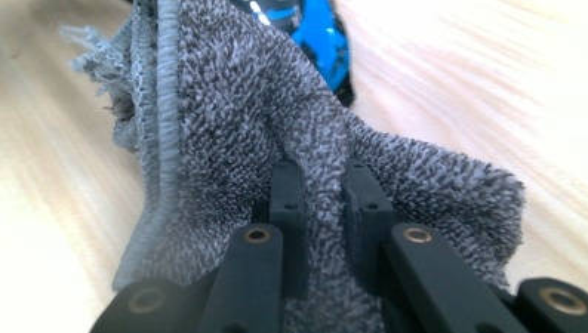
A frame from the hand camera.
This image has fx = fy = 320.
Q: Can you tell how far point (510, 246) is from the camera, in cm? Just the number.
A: 8.1
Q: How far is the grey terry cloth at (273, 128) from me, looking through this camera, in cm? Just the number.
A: 9.1
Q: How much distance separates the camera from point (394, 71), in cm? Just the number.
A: 14.8
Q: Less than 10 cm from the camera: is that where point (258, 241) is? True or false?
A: true
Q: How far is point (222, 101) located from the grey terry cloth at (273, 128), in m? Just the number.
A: 0.016
